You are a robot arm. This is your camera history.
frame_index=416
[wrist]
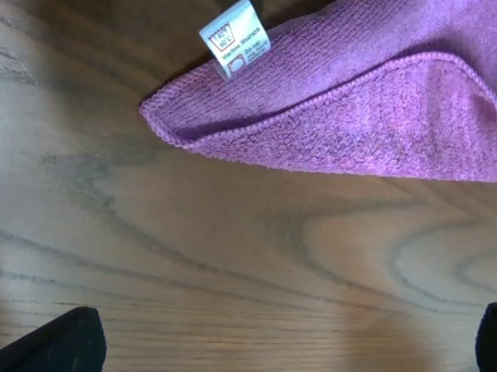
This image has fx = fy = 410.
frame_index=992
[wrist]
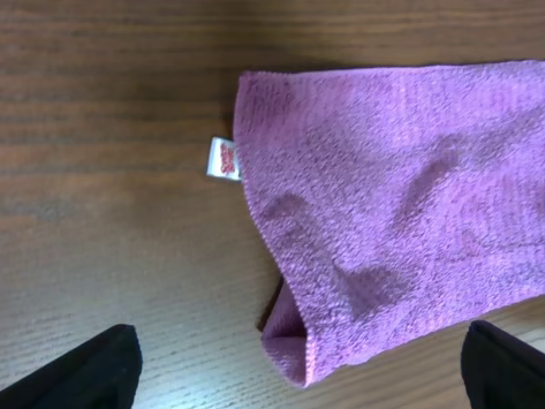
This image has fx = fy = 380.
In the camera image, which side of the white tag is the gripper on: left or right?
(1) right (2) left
1

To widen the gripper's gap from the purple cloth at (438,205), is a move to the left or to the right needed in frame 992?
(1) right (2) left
2

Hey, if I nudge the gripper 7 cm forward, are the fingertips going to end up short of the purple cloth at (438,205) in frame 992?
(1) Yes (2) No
1

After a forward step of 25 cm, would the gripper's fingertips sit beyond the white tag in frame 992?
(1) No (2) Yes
2

